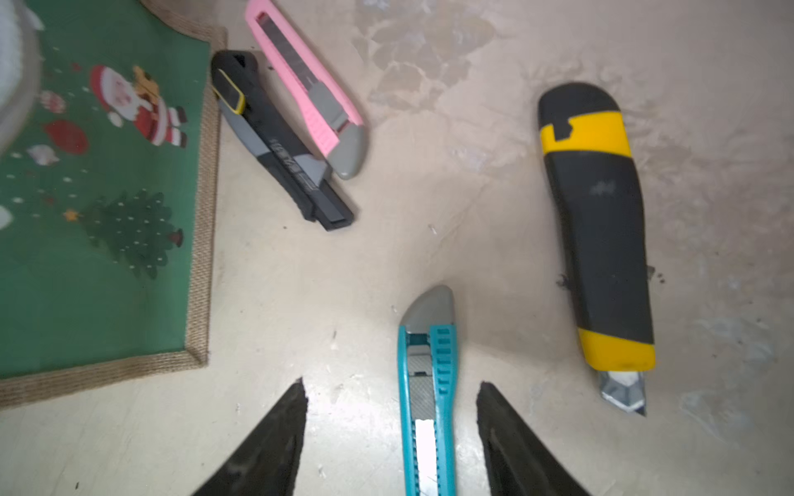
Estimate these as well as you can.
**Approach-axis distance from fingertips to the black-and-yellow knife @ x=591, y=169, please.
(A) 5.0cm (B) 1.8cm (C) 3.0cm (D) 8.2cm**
(D) 8.2cm

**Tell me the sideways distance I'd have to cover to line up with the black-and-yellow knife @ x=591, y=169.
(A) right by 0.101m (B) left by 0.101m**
(A) right by 0.101m

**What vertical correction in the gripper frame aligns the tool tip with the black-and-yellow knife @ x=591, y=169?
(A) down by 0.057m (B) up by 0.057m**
(B) up by 0.057m

